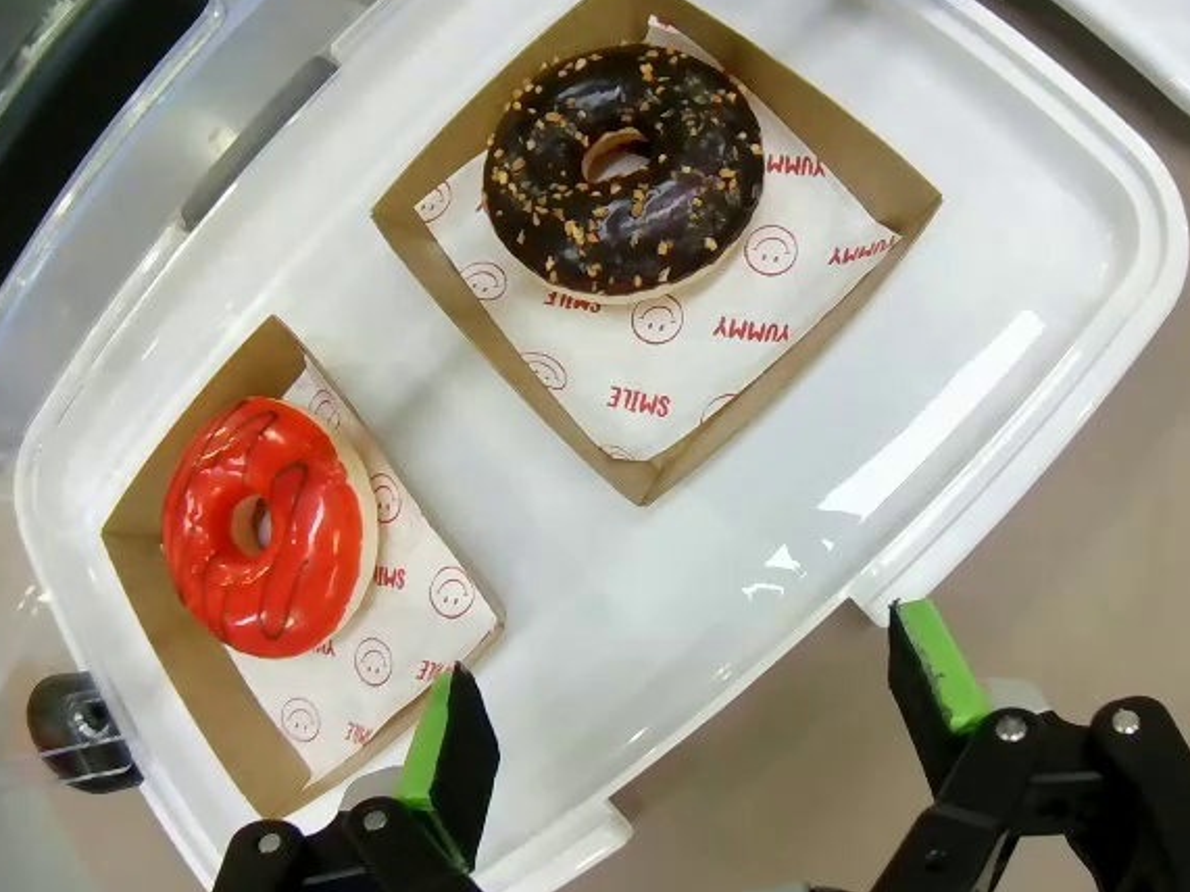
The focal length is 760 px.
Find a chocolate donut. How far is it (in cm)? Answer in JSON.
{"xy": [630, 236], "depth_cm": 22.5}
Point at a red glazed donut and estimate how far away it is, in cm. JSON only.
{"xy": [271, 601], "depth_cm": 23.9}
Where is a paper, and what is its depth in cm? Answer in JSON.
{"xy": [647, 367], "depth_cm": 25.0}
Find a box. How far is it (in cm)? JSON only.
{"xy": [615, 13], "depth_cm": 24.6}
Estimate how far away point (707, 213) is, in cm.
22.5
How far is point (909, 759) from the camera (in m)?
0.22
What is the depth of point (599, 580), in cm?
24.4
